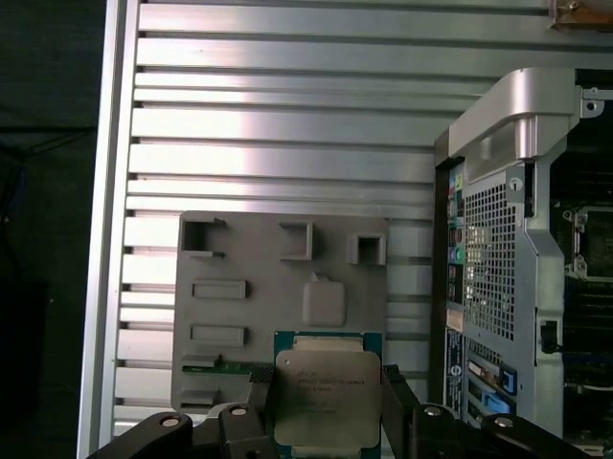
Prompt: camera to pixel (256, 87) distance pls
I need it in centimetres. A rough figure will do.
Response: 41 cm.

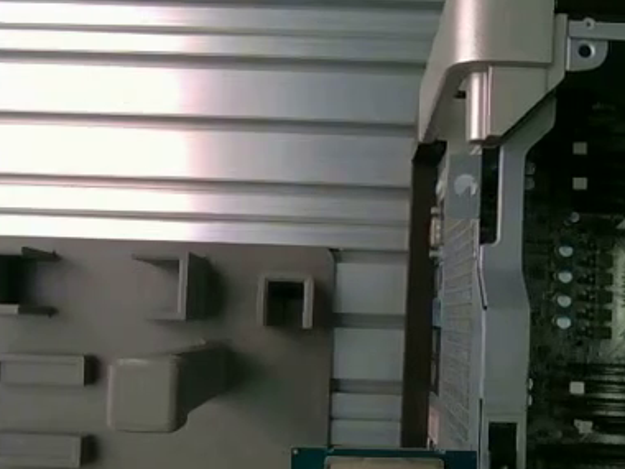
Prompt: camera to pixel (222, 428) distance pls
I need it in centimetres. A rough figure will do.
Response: 39 cm.

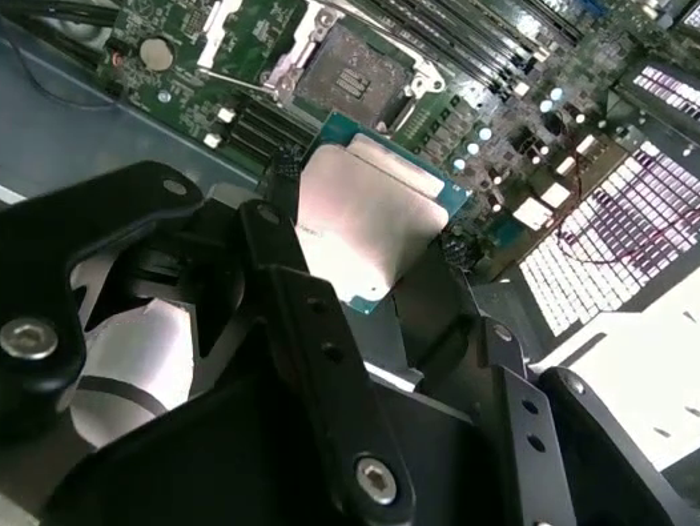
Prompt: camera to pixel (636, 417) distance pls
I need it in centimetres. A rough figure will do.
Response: 57 cm.

